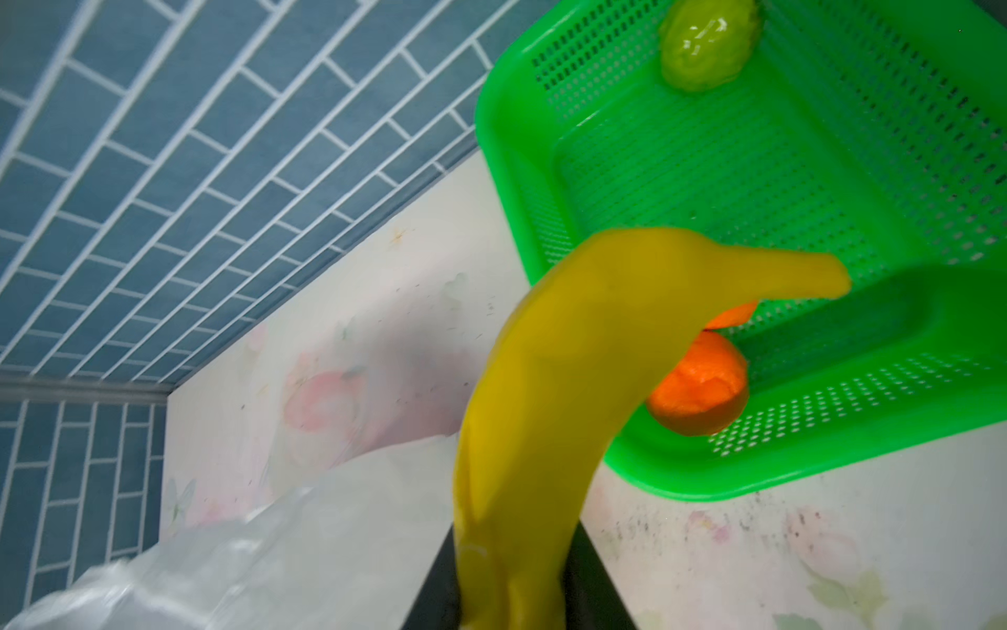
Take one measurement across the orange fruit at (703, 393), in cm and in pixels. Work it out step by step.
True size ≈ 6.7 cm
Opposite edges: (674, 430), (739, 351)
Size in pixels = √((739 - 674)² + (430 - 351)²) = 102 px
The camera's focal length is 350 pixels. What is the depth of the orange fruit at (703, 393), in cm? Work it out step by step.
Depth = focal length × true size / size in pixels = 350 × 6.7 / 102 = 23.0 cm
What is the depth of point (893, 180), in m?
0.24
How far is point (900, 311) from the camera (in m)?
0.24
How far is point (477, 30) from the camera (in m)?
0.37
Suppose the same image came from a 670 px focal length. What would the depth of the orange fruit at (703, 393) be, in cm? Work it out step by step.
Depth = focal length × true size / size in pixels = 670 × 6.7 / 102 = 44.0 cm
